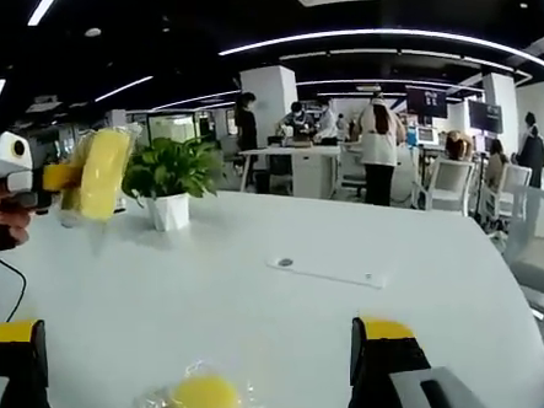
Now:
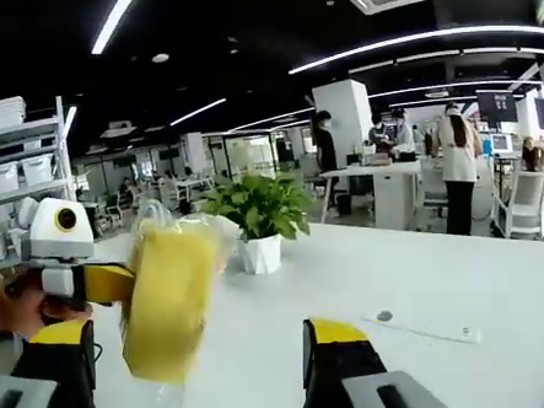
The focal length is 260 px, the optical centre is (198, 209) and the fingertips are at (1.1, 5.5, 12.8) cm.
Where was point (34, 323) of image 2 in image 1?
out of view
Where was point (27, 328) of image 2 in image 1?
out of view
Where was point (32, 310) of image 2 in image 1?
out of view
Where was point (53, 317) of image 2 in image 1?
[2, 224]
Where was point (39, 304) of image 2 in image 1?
out of view
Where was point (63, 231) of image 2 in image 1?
[16, 157]
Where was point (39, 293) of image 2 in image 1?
out of view
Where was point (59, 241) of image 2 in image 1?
[13, 163]
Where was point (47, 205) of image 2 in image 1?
[6, 136]
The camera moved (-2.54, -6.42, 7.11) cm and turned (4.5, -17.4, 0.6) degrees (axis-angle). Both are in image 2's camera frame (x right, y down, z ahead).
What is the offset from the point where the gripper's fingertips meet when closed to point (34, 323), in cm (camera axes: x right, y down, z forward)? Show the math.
Match in image 1: out of view, so can't triangulate
Depth ≈ 22.0 cm
Right of the camera ≈ -17.7 cm
Down from the camera ≈ 12.4 cm
Offset = (right, down, depth) - fingertips = (-17.7, 12.4, 22.0) - (1.1, 5.5, 12.8) = (-18.8, 6.9, 9.2) cm
Between the fingers? no
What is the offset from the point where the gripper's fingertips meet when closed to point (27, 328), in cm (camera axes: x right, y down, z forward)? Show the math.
Match in image 1: out of view, so can't triangulate
Depth ≈ 21.7 cm
Right of the camera ≈ -18.8 cm
Down from the camera ≈ 13.1 cm
Offset = (right, down, depth) - fingertips = (-18.8, 13.1, 21.7) - (1.1, 5.5, 12.8) = (-19.9, 7.6, 8.9) cm
Between the fingers? no
